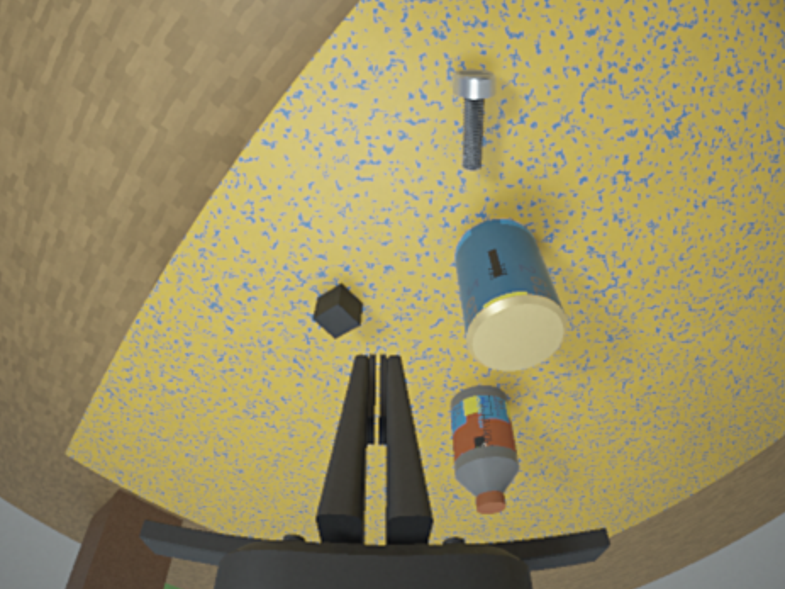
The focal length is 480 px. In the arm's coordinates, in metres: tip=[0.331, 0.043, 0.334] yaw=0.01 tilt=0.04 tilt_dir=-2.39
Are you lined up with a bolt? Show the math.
Bolt: pixel (473, 94)
Spot straight below the gripper: (392, 129)
Error right in the image ≈ 0.055 m
Error up in the image ≈ 0.039 m
Image right, in the arm's axes = (cos(yaw), sin(yaw)) = (cos(0.01), sin(0.01)) = (1.000, 0.010)
Image up, in the arm's axes = (-sin(yaw), cos(yaw)) = (-0.010, 1.000)
Move = error right × image right + error up × image up = 0.055 × (1.000, 0.010) + 0.039 × (-0.010, 1.000) = (0.055, 0.040) m
New position = tip + move = (0.331, 0.043) + (0.055, 0.040) = (0.386, 0.083) m
Distance to move = √(0.055² + 0.040²) = 0.068 m
Lined up (within 0.02 m)? 0.068 ≥ 0.02, so no
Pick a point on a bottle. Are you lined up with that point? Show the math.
Bottle: pixel (484, 445)
Spot straight below the gripper: (392, 129)
Error right in the image ≈ 0.101 m
Error up in the image ≈ -0.290 m
Image right, in the arm's axes = (cos(yaw), sin(yaw)) = (cos(0.01), sin(0.01)) = (1.000, 0.010)
Image up, in the arm's axes = (-sin(yaw), cos(yaw)) = (-0.010, 1.000)
Move = error right × image right + error up × image up = 0.101 × (1.000, 0.010) + (-0.290) × (-0.010, 1.000) = (0.104, -0.289) m
New position = tip + move = (0.331, 0.043) + (0.104, -0.289) = (0.435, -0.246) m
Distance to move = √(0.104² + (-0.289)²) = 0.307 m
Lined up (within 0.02 m)? 0.307 ≥ 0.02, so no
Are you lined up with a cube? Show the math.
Cube: pixel (338, 311)
Spot straight below the gripper: (392, 129)
Error right in the image ≈ -0.044 m
Error up in the image ≈ -0.156 m
Image right, in the arm's axes = (cos(yaw), sin(yaw)) = (cos(0.01), sin(0.01)) = (1.000, 0.010)
Image up, in the arm's axes = (-sin(yaw), cos(yaw)) = (-0.010, 1.000)
Move = error right × image right + error up × image up = -0.044 × (1.000, 0.010) + (-0.156) × (-0.010, 1.000) = (-0.042, -0.156) m
New position = tip + move = (0.331, 0.043) + (-0.042, -0.156) = (0.289, -0.113) m
Distance to move = √((-0.042)² + (-0.156)²) = 0.162 m
Lined up (within 0.02 m)? 0.162 ≥ 0.02, so no
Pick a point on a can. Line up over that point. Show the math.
Can: pixel (507, 296)
Spot straight below the gripper: (392, 129)
Error right in the image ≈ 0.080 m
Error up in the image ≈ -0.074 m
Image right, in the arm's axes = (cos(yaw), sin(yaw)) = (cos(0.01), sin(0.01)) = (1.000, 0.010)
Image up, in the arm's axes = (-sin(yaw), cos(yaw)) = (-0.010, 1.000)
Move = error right × image right + error up × image up = 0.080 × (1.000, 0.010) + (-0.074) × (-0.010, 1.000) = (0.081, -0.073) m
New position = tip + move = (0.331, 0.043) + (0.081, -0.073) = (0.412, -0.030) m
Distance to move = √(0.081² + (-0.073)²) = 0.109 m
Lined up before moving (within 0.02 m)? 0.109 ≥ 0.02, so no
